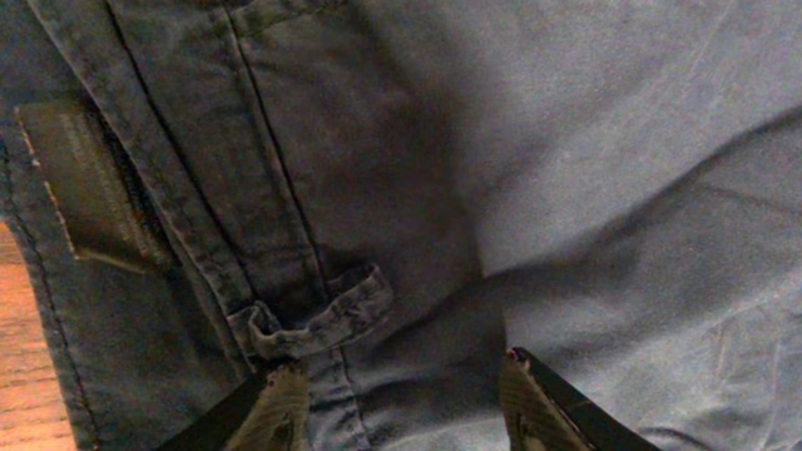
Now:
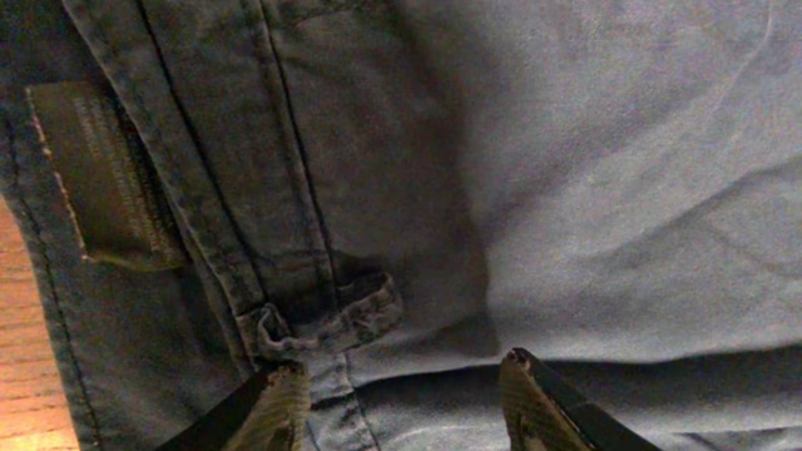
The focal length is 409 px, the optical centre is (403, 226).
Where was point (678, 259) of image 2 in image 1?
[684, 336]
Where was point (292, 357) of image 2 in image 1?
on the gripper
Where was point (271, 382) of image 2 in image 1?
on the gripper
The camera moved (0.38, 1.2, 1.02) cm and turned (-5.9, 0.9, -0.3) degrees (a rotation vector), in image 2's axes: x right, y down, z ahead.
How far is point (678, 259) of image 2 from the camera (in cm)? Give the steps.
Match in image 1: (684, 336)
Lens distortion: small
Corrected for the turn = (684, 336) rotated by (5.9, -0.9, 0.3) degrees = (668, 292)
Parallax in y = 292 − 259 = 33 px
Pixels from centre = 292 − 226 = 66 px
Depth = (focal length × move down − pixels from centre × move ahead) / parallax = (409 × 1.2 − 66 × 1.02) / 33 = (490.8 − 67.32) / 33 = 423.48 / 33 = 12.8 cm
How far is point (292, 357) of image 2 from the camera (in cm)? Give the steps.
Match in image 1: it moves with the camera, so can't triangulate
Depth by eye ≈ 9.5 cm
